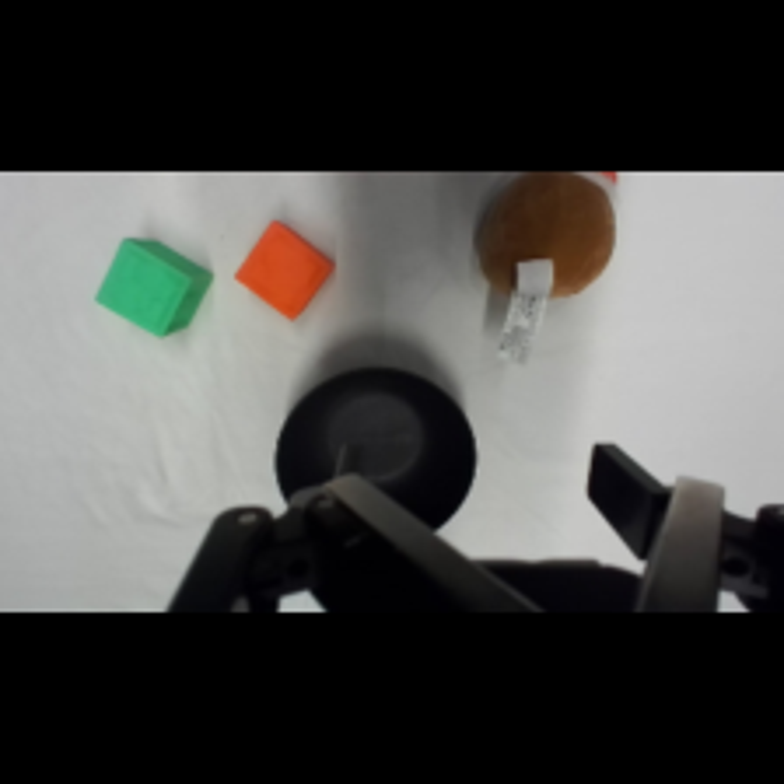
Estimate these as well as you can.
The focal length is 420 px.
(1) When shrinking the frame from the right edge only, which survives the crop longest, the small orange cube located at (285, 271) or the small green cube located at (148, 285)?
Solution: the small green cube
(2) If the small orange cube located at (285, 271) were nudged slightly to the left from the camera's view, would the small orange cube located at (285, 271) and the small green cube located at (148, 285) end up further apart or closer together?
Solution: closer together
